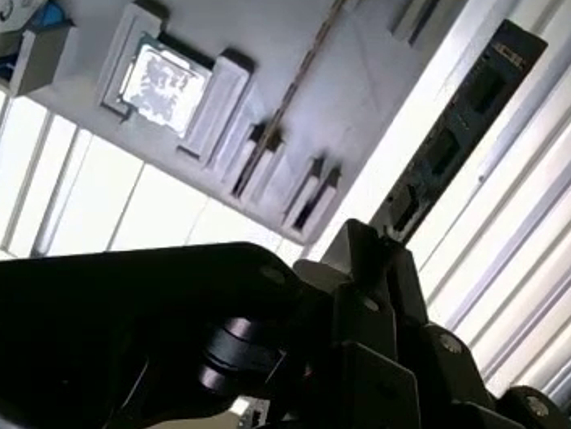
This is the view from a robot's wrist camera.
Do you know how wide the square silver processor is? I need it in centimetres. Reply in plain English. The true width of the square silver processor is 3.6 cm.
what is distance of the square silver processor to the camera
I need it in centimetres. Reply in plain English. From where the picture was taken, the square silver processor is about 31.2 cm away.
